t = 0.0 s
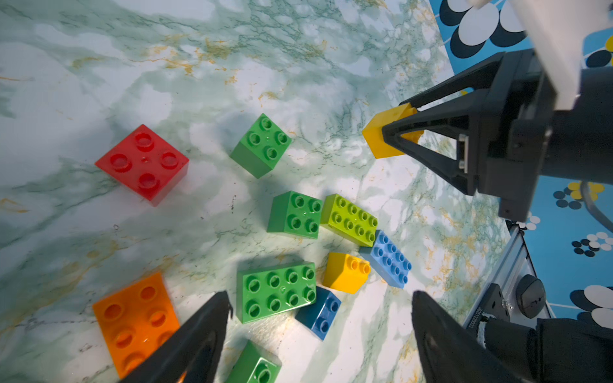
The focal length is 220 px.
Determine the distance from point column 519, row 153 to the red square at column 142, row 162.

201 mm

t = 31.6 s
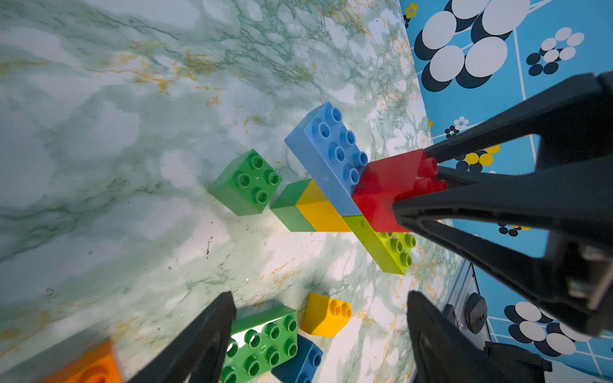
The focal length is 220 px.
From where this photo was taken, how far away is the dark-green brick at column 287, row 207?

183 mm

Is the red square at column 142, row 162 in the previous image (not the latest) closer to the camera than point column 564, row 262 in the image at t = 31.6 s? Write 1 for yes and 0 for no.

0

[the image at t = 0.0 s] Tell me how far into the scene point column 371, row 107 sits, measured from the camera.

301 mm

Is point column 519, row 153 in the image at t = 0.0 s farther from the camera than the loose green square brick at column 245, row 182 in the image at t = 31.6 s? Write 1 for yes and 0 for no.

0

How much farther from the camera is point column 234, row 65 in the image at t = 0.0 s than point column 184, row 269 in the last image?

52 mm

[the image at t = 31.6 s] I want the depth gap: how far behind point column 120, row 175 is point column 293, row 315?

46 mm

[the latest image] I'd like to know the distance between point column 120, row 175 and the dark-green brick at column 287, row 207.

111 mm

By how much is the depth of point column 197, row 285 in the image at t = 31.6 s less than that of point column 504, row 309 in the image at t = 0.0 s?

231 mm

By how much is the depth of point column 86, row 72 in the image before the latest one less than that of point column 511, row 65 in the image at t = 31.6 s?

281 mm

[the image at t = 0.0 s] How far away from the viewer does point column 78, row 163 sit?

146 mm

